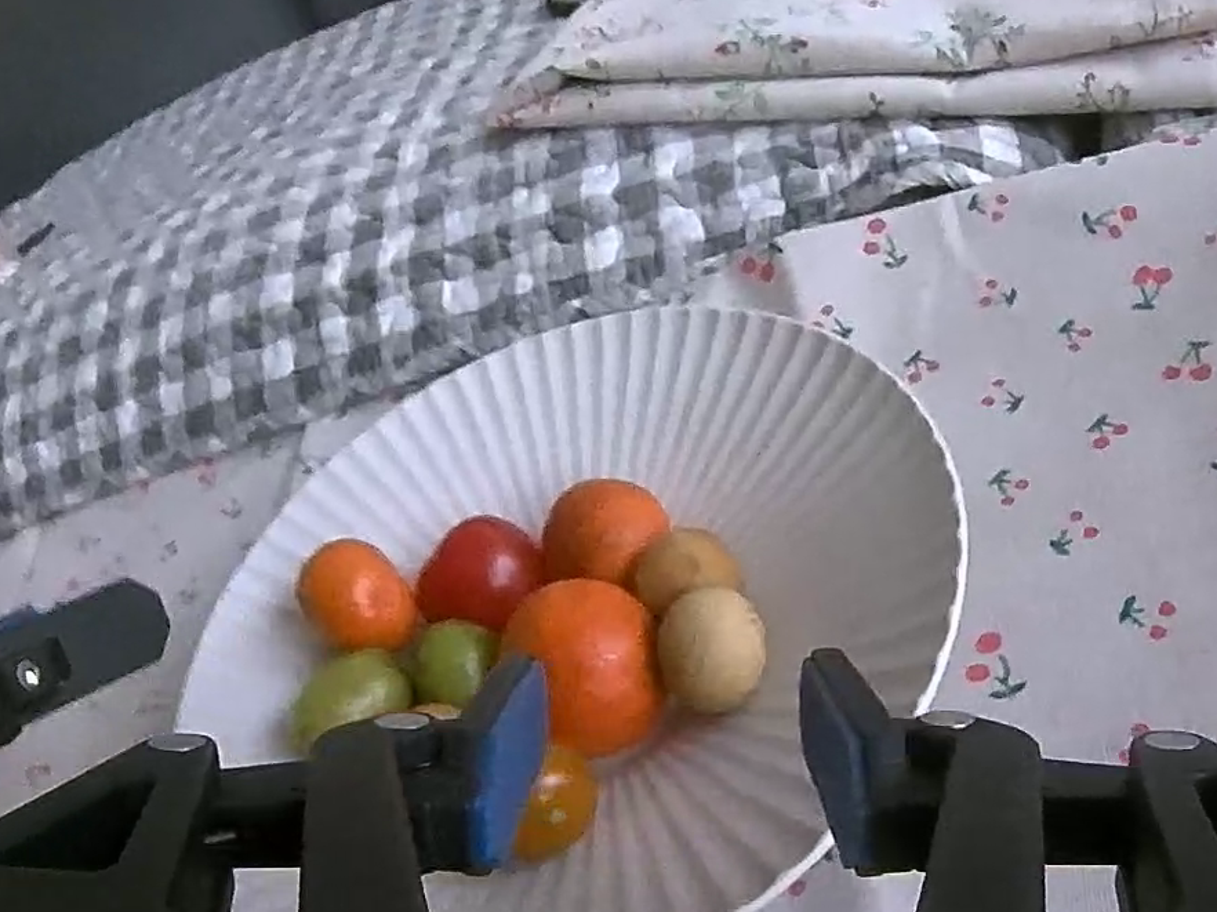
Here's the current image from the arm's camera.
Does a 1 cm opening suffice to grasp the tan round fruit at <714, 629> across its width?
=> No
Estimate the distance between the camera and the tan round fruit at <714, 629>.
=> I'd estimate 22.1 cm.
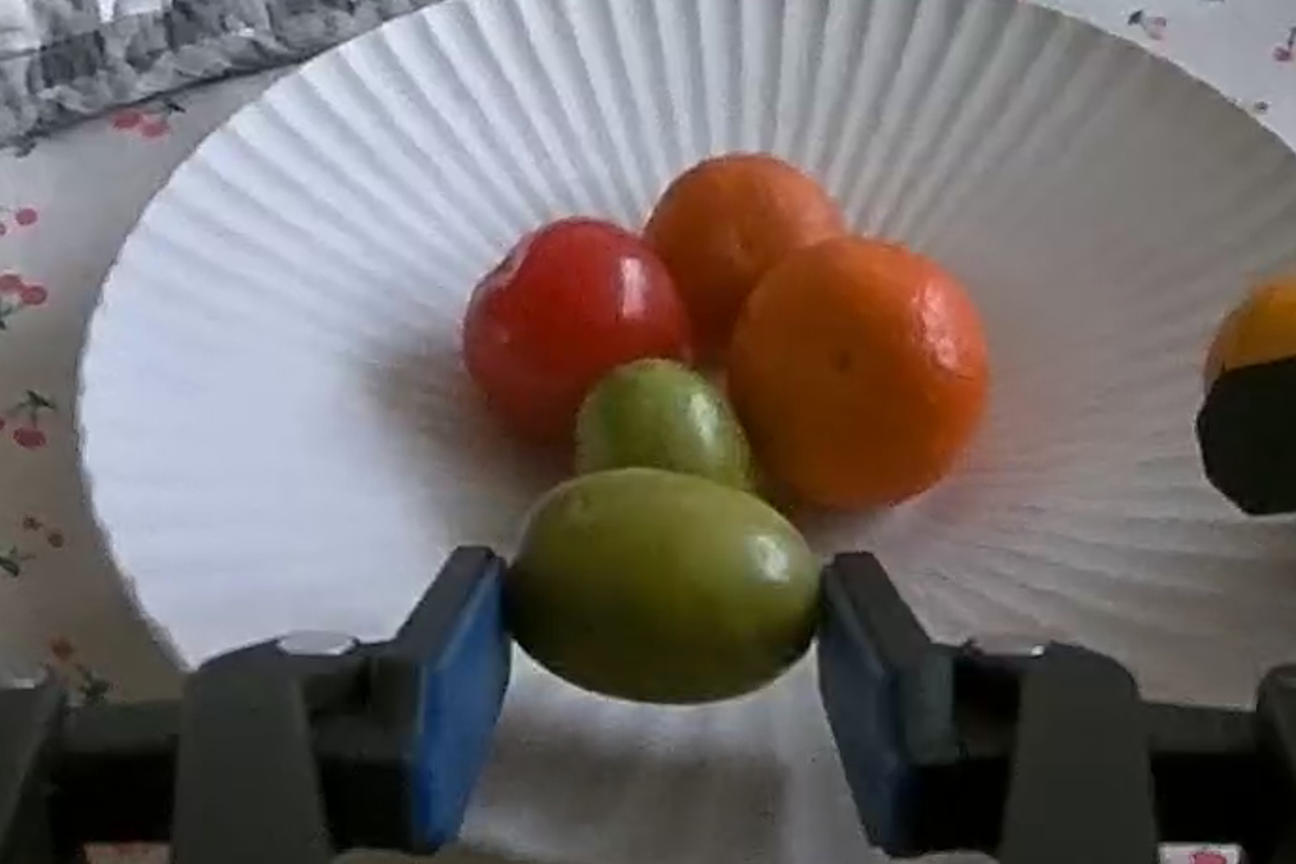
Does a 6 cm opening suffice to grasp the orange at <856, 368> across its width?
=> Yes
Estimate the distance between the camera and the orange at <856, 368>.
=> I'd estimate 20.4 cm.
